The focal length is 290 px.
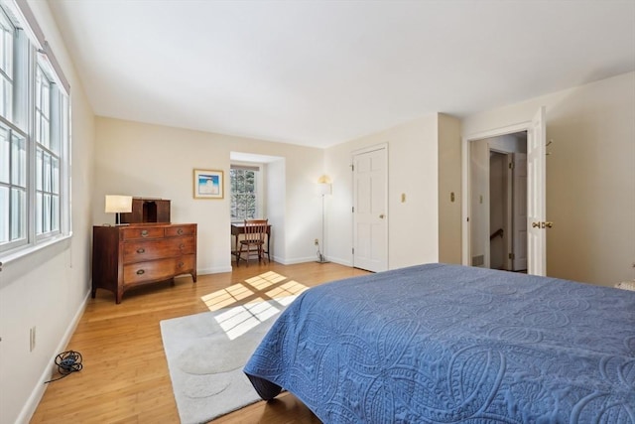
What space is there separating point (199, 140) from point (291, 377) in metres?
4.26

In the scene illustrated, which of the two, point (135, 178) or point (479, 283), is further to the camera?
point (135, 178)

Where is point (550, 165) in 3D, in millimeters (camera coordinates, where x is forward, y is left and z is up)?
(3334, -2705, 542)

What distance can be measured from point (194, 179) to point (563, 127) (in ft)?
16.2

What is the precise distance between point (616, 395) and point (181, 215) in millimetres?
4814

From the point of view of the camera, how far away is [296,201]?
18.8 ft

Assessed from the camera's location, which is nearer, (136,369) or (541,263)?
(136,369)

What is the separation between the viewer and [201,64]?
2523 millimetres

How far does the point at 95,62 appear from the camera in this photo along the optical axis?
253cm

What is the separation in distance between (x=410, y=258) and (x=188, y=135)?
12.9ft

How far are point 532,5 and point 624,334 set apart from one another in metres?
1.99

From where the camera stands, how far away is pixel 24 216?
155 cm

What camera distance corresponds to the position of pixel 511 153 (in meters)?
5.01

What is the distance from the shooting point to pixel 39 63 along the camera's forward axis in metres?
1.88

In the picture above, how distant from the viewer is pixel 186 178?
4551 mm

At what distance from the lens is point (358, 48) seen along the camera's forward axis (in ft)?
7.52

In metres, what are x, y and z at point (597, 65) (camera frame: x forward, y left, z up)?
(2.61, -2.55, 1.33)

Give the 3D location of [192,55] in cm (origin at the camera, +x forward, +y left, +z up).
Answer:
(238, 104, 130)

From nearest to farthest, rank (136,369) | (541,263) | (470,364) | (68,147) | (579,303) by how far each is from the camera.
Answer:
(470,364)
(579,303)
(136,369)
(68,147)
(541,263)

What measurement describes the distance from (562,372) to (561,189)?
3398 millimetres

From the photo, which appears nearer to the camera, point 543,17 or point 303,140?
point 543,17

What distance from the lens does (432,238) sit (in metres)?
3.88

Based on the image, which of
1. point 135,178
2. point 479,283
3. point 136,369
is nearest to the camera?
point 479,283
